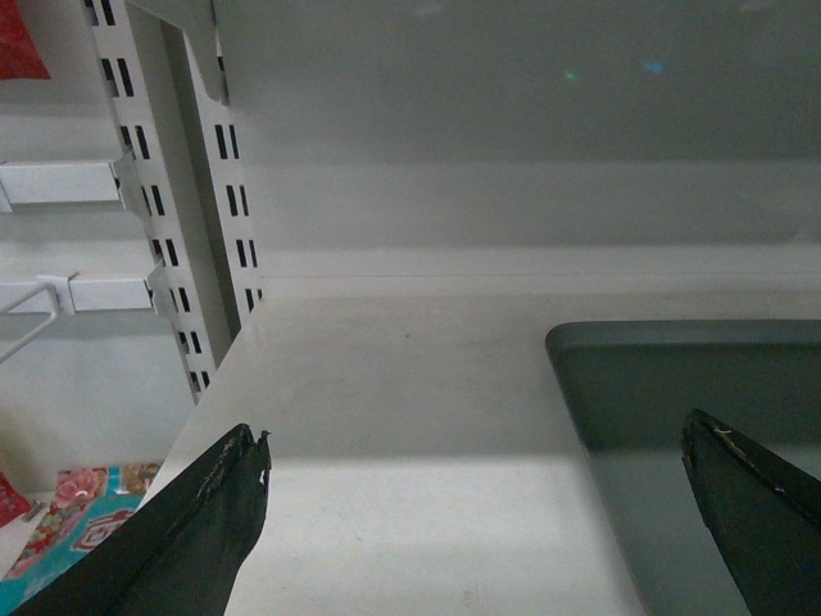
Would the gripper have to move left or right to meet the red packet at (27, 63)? Left.
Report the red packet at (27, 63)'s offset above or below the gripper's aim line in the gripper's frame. Up by 1.7 in.
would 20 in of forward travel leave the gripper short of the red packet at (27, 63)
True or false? False.
